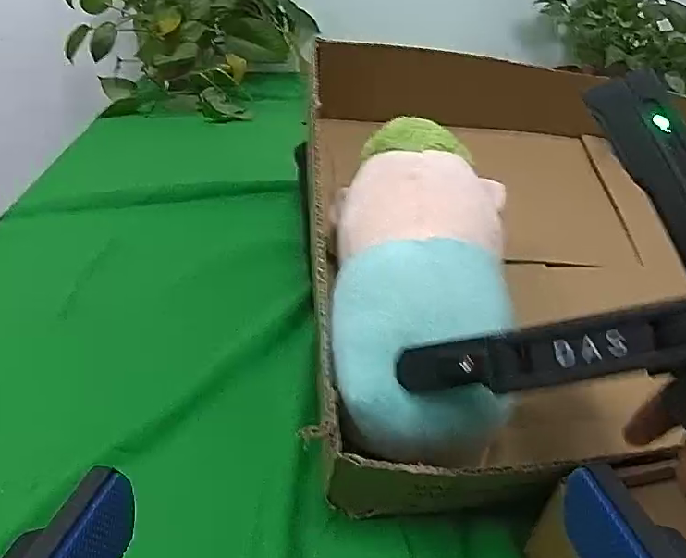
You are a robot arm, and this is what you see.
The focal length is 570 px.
[request] Depth estimate for the green desk at pixel x=124, y=332, please. I need it in inches.
[reply] 15.6 inches
[request] Is there a cardboard box in view?
[reply] yes
[request] What's the camera's distance to pixel x=174, y=263? I need it in inches.
[reply] 19.0 inches
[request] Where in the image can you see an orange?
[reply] I don't see any orange in this image.
[request] how far away is pixel x=11, y=181 from the camera in this shot
I need it in inches.
[reply] 52.2 inches
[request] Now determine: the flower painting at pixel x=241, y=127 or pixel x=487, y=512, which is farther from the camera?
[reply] No flower painting in view, so I can't say.
[request] What's the depth of the plants at pixel x=187, y=18 in this frame? I need it in inches.
[reply] 36.2 inches
